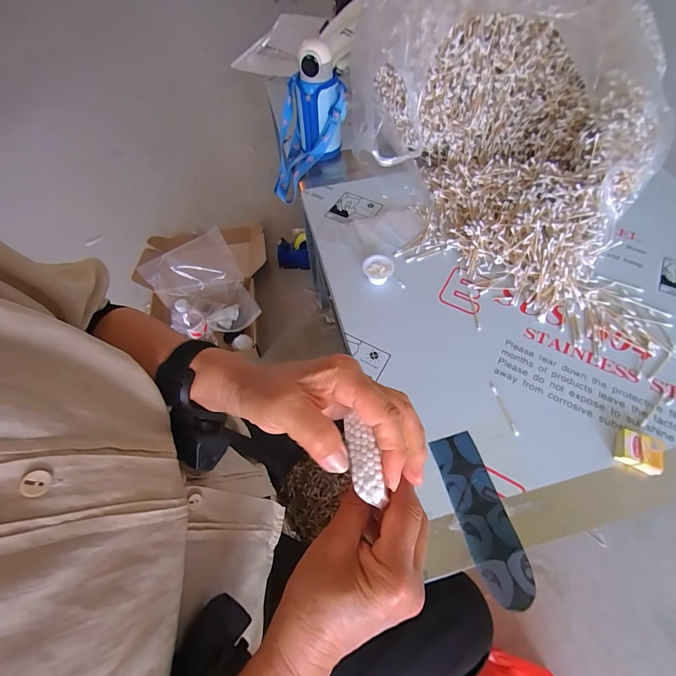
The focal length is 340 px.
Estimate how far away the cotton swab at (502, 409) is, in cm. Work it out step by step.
Edge pixels: (489, 382), (517, 436)
Real size ~ 8.8 cm
Size in pixels = sqrt((517 - 489)**2 + (436 - 382)**2) = 61 px
Depth = focal length * real size / size in pixels = 340 * 8.8 / 61 = 49.0 cm
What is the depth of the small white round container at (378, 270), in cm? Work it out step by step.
Edge pixels: (362, 268), (394, 268)
Real size ~ 5.8 cm
Size in pixels = 394 - 362 = 32 px
Depth = focal length * real size / size in pixels = 340 * 5.8 / 32 = 61.6 cm
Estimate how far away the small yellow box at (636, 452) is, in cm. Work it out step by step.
Edge pixels: (615, 443), (664, 461)
Real size ~ 6.9 cm
Size in pixels = sqrt((664 - 615)**2 + (461 - 443)**2) = 52 px
Depth = focal length * real size / size in pixels = 340 * 6.9 / 52 = 45.1 cm
